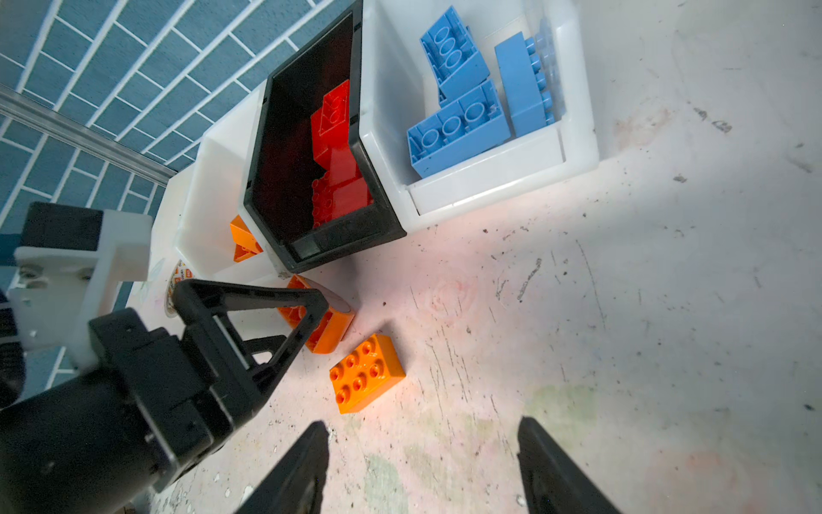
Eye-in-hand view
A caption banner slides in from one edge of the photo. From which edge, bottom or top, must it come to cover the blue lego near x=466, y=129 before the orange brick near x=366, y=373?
top

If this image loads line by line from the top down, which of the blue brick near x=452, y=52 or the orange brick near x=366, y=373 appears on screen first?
the blue brick

